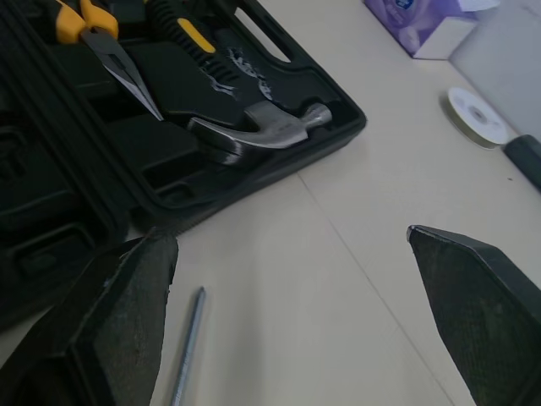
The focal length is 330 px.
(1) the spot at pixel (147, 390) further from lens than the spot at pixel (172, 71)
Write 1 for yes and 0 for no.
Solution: 0
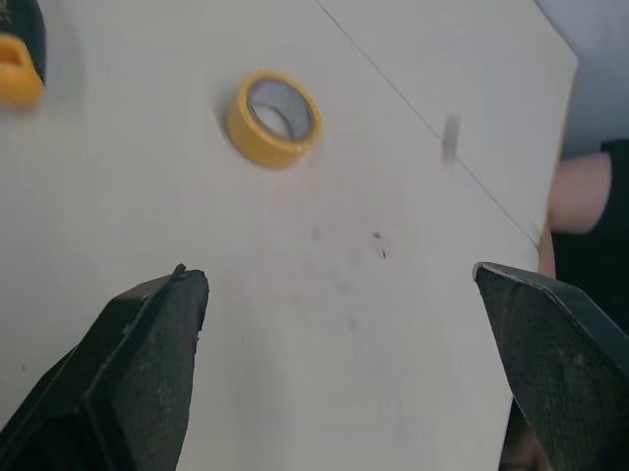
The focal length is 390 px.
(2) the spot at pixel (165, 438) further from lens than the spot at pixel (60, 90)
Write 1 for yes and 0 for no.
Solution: 0
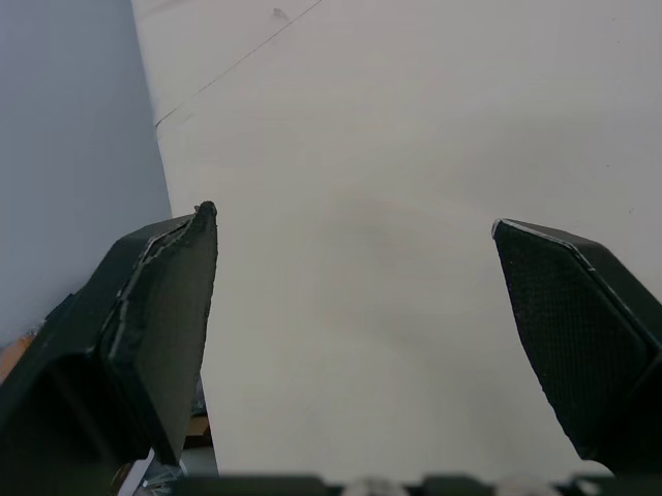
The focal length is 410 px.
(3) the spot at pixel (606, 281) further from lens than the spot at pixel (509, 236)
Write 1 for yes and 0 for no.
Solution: 0
